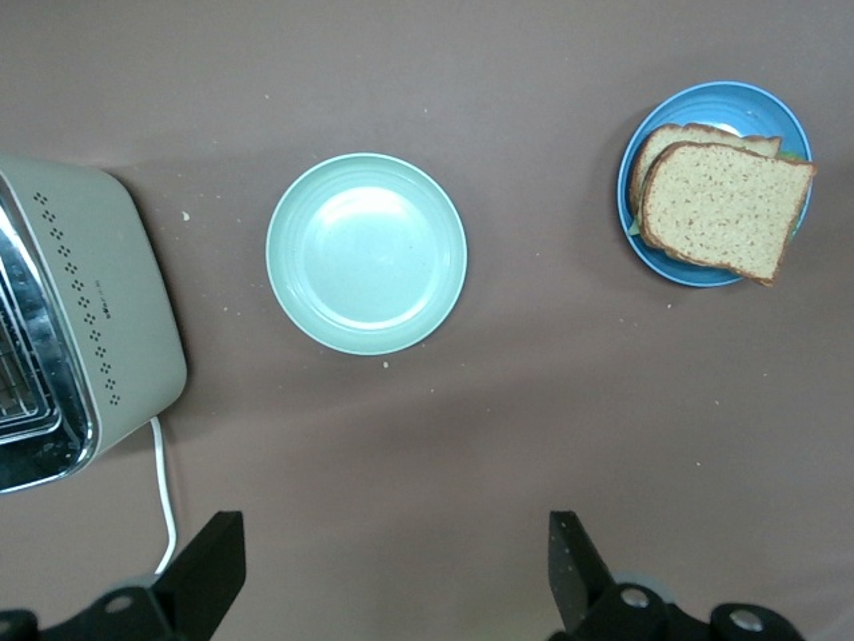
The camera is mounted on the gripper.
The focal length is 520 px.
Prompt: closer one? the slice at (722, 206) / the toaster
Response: the toaster

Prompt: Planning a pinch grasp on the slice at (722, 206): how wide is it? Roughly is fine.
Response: 14 cm

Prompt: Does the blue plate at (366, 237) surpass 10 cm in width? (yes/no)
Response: yes

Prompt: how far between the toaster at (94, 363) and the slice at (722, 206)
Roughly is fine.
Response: 55 cm

